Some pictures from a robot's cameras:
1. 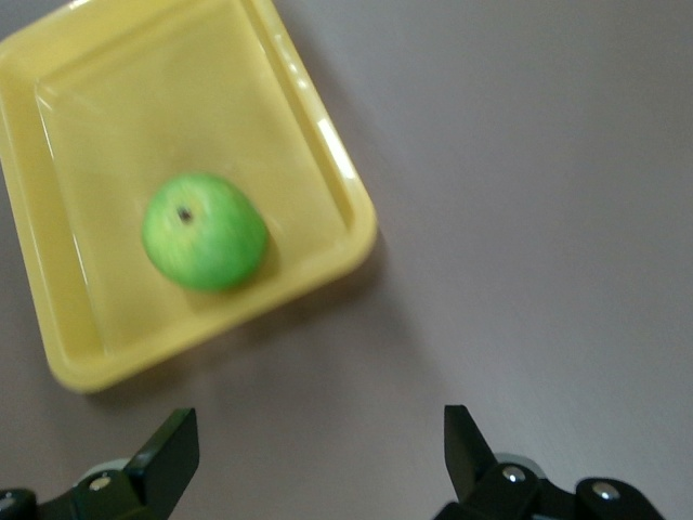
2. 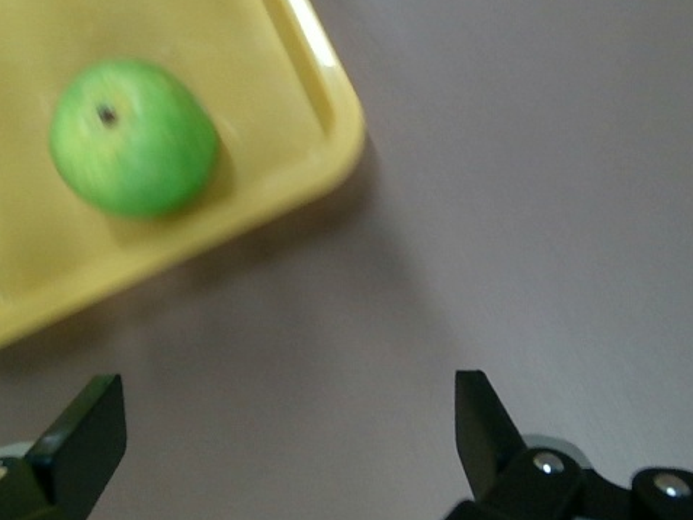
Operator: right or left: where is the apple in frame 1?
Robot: Left.
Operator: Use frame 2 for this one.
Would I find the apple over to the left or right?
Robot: Left.
